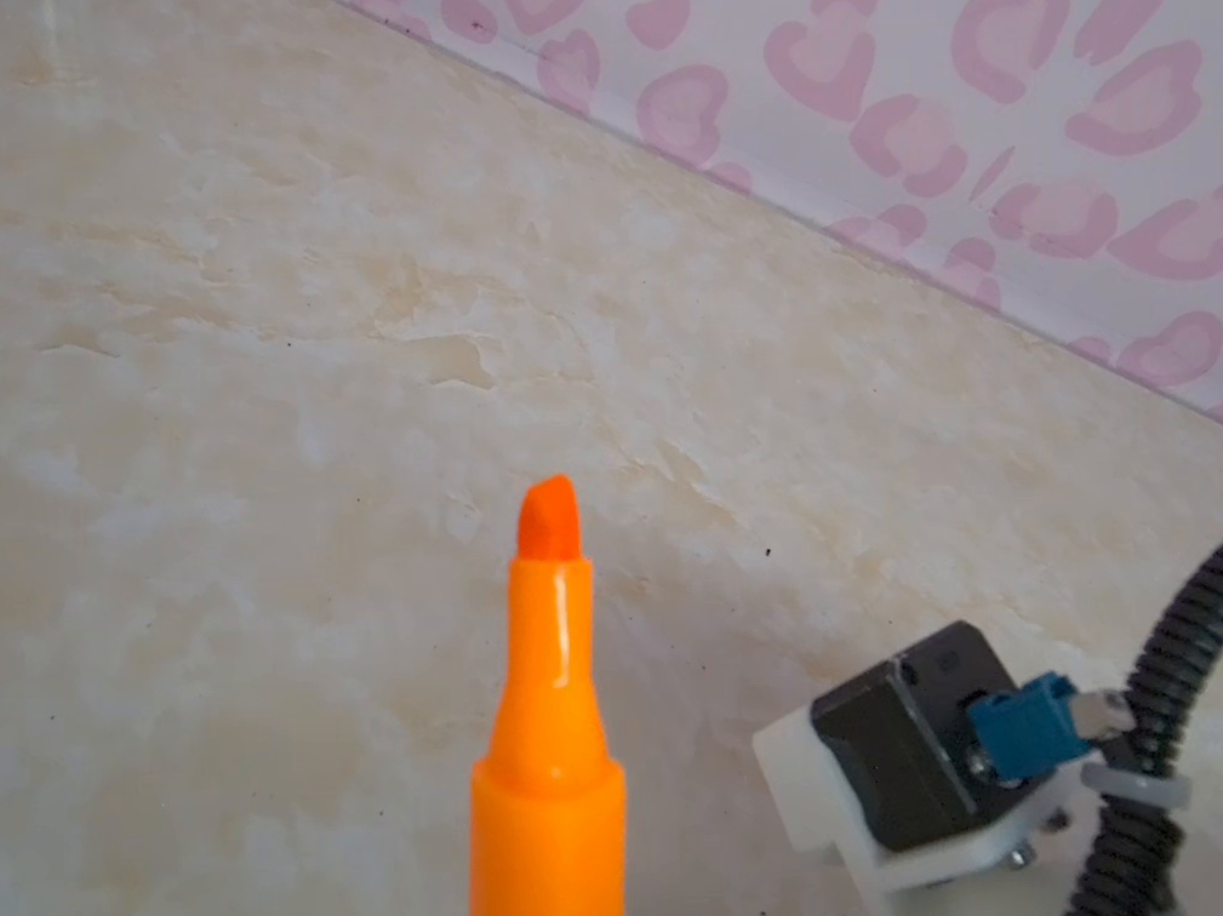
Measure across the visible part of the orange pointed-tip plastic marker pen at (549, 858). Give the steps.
Real span: about 1.4 cm
Edges: (471, 857), (623, 860)
Span in the image = sqrt((623 - 471)^2 + (860 - 857)^2) = 152 px
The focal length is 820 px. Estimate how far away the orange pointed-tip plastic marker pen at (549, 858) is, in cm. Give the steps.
Distance from the camera = focal length * real span / span in the image = 820 * 1.4 / 152 = 7.6 cm
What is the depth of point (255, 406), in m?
0.32
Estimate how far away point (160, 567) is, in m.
0.28
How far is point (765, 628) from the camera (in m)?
0.34
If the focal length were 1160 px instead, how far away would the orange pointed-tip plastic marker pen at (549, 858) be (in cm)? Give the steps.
Distance from the camera = focal length * real span / span in the image = 1160 * 1.4 / 152 = 10.7 cm
